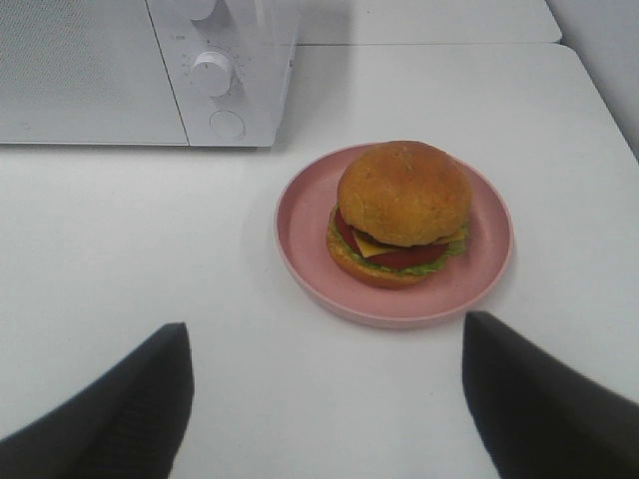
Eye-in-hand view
When the burger is moved to the round button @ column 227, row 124, does it go right or left in the photo?
left
Based on the image, should the gripper go right or left to line up with the pink plate @ column 449, row 291?
right
To bring the timer knob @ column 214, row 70 to the burger, should the robot move it toward the left or the right side of the image?
right
On screen, must the round button move down or up to reach the pink plate @ column 449, row 291?
down
